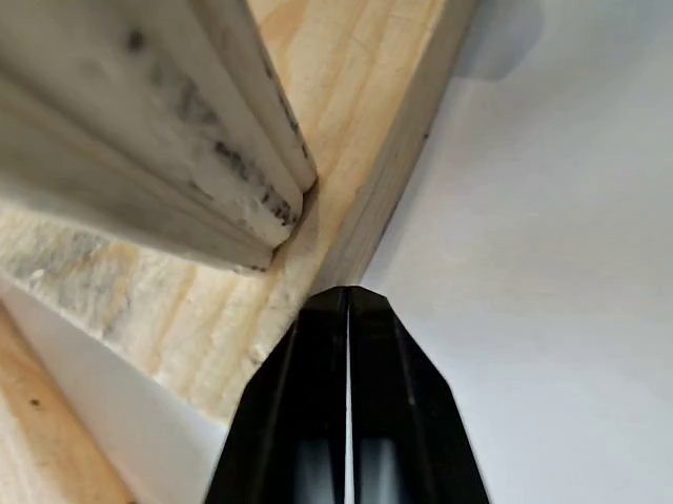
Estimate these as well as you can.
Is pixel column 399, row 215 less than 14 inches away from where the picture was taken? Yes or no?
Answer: yes
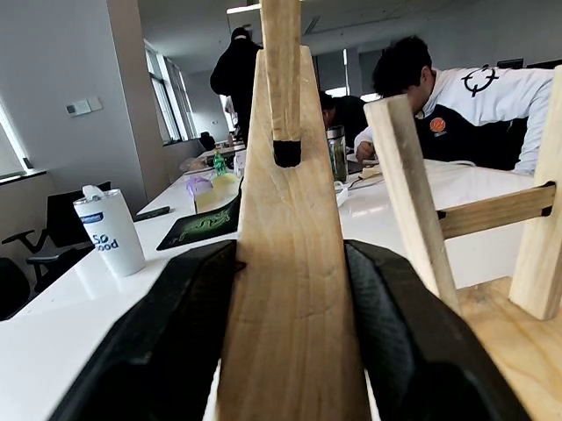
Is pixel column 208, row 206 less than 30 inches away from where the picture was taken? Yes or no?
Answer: no
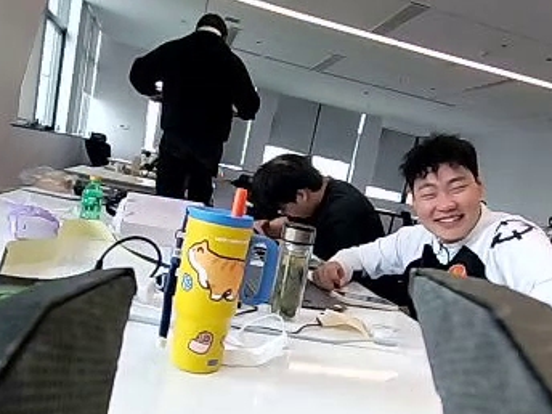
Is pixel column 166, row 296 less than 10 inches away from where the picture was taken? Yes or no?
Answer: no
